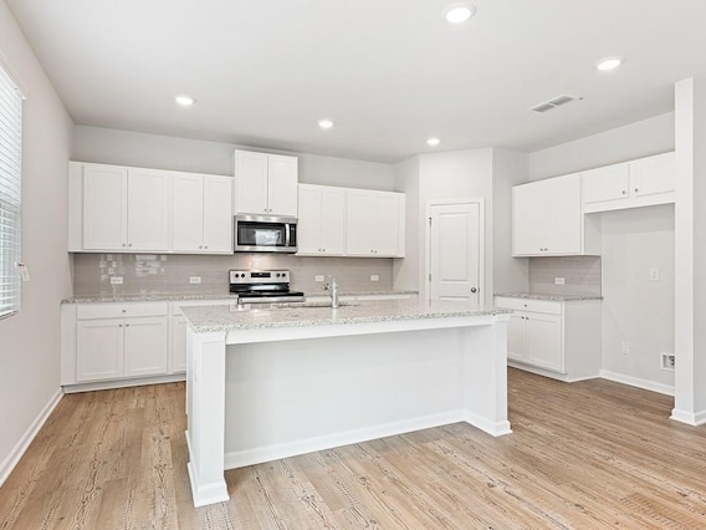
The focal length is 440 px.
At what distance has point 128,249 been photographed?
4419 mm

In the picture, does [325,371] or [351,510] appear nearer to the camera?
[351,510]

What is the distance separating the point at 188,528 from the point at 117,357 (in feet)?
8.71

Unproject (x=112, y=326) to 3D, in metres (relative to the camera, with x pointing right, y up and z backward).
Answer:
(-2.31, -0.59, -4.13)

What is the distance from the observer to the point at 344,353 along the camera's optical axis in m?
2.94

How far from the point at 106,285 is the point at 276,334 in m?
3.11

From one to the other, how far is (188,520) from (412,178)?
15.5 feet

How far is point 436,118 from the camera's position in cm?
433

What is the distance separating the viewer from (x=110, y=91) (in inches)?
142

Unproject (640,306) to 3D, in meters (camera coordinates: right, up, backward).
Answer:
(2.90, -0.42, -4.51)

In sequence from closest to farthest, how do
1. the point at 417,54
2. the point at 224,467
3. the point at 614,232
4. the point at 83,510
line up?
the point at 83,510, the point at 224,467, the point at 417,54, the point at 614,232

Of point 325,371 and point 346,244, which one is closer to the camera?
point 325,371

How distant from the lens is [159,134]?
15.7 feet

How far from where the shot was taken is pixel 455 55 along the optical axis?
9.93 feet

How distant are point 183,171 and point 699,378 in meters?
5.23

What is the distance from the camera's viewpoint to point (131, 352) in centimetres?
420

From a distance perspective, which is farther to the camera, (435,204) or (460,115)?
(435,204)

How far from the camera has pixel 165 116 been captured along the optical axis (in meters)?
4.20

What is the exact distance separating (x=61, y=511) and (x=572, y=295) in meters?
4.94

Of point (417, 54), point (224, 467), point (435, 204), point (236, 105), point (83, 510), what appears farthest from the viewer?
point (435, 204)

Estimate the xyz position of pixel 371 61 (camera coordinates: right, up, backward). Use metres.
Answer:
(0.13, 1.45, -3.12)

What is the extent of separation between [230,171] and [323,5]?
3016 mm

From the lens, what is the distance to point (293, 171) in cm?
517
